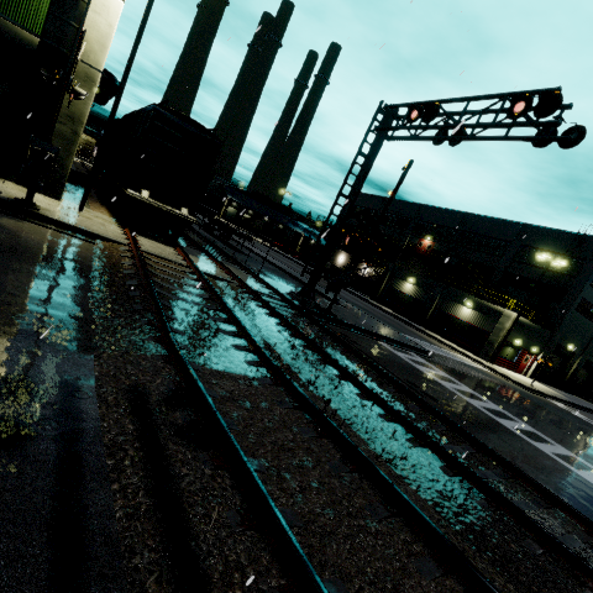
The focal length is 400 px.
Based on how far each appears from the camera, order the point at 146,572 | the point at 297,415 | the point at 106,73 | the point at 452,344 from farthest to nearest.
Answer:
the point at 452,344 > the point at 106,73 > the point at 297,415 > the point at 146,572

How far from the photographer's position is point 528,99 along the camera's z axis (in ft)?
37.1

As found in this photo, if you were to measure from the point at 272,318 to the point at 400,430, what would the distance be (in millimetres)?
5904

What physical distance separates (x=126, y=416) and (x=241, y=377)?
2674 mm

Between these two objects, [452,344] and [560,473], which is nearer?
[560,473]

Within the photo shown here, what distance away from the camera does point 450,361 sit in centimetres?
2510

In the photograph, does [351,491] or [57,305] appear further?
[57,305]

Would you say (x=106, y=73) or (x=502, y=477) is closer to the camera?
(x=502, y=477)

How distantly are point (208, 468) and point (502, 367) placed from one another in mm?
38937

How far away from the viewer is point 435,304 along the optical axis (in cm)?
4141

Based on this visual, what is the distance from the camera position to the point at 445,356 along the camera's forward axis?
87.4 ft

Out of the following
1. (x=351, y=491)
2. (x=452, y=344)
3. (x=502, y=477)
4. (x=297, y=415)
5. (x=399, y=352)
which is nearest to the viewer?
(x=351, y=491)

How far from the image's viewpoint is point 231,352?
7929 millimetres

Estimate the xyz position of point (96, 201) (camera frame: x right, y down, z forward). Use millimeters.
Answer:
(-10581, -4909, 21195)

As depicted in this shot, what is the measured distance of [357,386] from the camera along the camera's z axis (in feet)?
29.8

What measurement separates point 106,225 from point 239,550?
14.4m

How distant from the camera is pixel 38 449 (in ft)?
11.4

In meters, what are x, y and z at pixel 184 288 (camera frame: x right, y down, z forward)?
(-3.19, -0.18, 11.24)

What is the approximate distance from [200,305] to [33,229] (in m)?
5.13

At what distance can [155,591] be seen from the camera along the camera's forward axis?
2.60m

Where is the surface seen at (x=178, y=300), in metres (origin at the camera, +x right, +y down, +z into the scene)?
(-2.94, 0.15, 9.80)

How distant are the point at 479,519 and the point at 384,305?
42.2 metres

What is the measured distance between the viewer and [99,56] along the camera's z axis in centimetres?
1472
